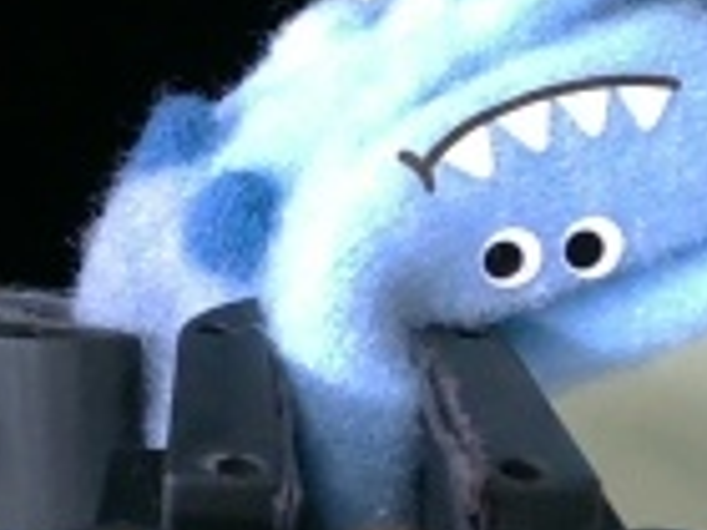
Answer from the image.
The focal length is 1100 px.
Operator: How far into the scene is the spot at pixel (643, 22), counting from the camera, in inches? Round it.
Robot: approximately 4 in
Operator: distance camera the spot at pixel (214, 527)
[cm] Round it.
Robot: approximately 7 cm
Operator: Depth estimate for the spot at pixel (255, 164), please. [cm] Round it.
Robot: approximately 12 cm
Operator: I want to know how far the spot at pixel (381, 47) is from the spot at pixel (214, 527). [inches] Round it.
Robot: approximately 2 in
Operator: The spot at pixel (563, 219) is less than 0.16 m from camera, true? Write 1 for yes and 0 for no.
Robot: 1
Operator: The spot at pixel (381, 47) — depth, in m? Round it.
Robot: approximately 0.10 m
